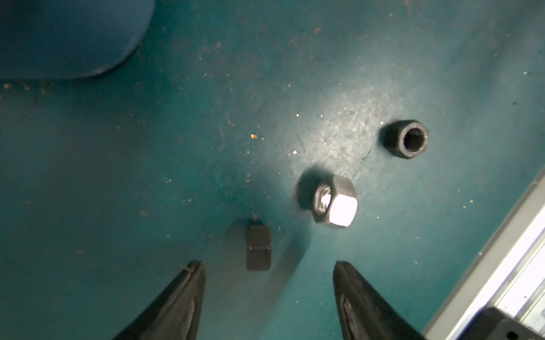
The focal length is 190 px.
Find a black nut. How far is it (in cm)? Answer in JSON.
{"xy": [259, 248], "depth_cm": 9.4}
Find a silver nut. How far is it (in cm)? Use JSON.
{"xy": [334, 201], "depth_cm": 8.9}
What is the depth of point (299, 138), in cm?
10.4
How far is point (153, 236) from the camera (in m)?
0.105
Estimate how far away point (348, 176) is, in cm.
11.1
